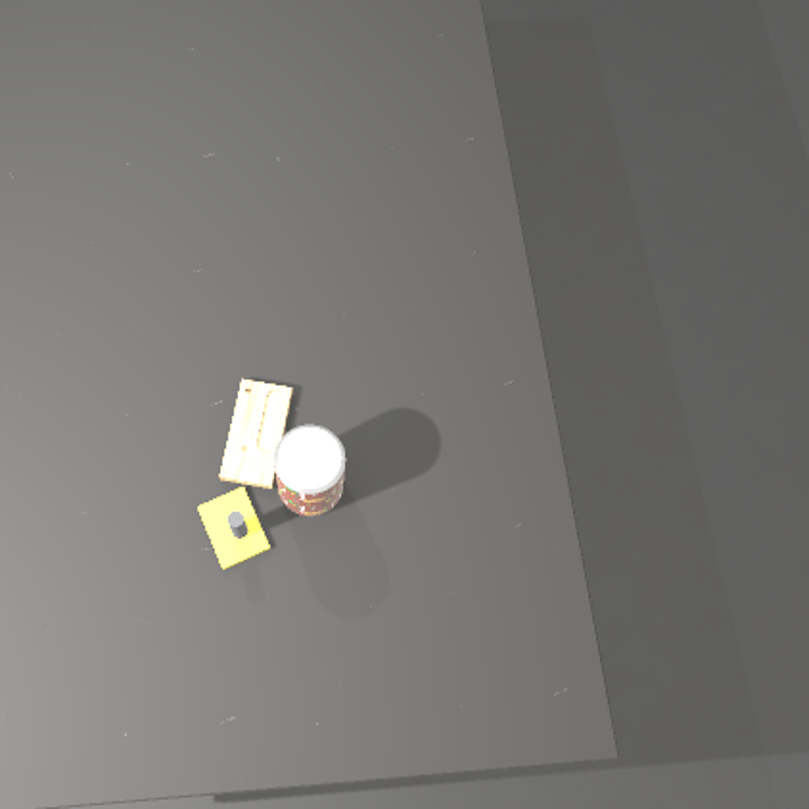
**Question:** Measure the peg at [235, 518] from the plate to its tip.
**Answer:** 6.0 centimeters.

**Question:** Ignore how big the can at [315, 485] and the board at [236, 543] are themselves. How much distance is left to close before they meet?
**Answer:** 3.3 centimeters.

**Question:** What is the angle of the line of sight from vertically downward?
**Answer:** 20°.

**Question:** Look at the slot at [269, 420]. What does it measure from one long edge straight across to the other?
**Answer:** 1.9 centimeters.

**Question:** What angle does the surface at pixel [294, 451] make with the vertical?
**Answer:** 90°.

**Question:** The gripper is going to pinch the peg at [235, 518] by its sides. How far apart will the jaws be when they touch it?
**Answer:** 1.7 centimeters.

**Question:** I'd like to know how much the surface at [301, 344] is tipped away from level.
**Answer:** 0°.

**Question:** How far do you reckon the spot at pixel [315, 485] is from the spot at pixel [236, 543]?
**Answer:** 13.9 centimeters.

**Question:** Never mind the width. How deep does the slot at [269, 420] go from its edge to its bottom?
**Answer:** 0.4 centimeters.

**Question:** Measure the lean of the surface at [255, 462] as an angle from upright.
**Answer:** 90°.

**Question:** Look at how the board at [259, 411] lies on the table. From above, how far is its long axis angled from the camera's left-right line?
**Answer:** 81°.

